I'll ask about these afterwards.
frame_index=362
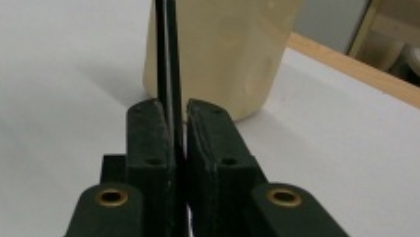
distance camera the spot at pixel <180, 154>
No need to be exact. I'd say 10 centimeters.
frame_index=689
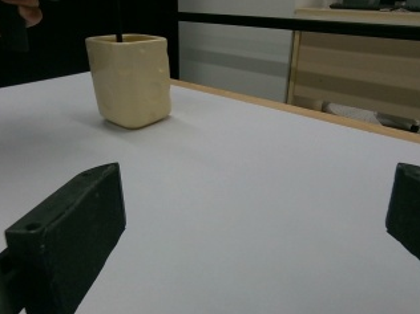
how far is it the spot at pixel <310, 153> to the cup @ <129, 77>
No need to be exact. They're about 23 centimeters apart.
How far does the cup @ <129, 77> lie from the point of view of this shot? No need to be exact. Its depth is about 35 centimeters.
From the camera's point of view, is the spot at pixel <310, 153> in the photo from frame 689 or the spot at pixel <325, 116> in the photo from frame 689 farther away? The spot at pixel <325, 116> in the photo from frame 689, by depth.
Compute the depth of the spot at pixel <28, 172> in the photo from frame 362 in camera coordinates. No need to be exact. The spot at pixel <28, 172> in the photo from frame 362 sits about 23 centimeters away.
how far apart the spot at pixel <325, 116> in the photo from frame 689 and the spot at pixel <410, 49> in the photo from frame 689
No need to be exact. Around 96 centimeters.
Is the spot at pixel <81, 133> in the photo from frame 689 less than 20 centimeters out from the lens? No
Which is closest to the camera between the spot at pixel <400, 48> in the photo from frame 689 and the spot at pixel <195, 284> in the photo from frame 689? The nearer one is the spot at pixel <195, 284> in the photo from frame 689.
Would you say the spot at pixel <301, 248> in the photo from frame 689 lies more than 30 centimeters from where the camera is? No
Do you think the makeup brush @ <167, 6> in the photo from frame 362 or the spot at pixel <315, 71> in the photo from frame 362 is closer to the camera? The makeup brush @ <167, 6> in the photo from frame 362, by the look of it.
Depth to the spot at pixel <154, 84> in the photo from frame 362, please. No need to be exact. Close to 31 centimeters.
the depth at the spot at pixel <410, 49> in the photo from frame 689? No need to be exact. 113 centimeters.
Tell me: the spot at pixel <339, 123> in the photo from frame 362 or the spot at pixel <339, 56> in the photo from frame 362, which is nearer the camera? The spot at pixel <339, 123> in the photo from frame 362 sits closer.
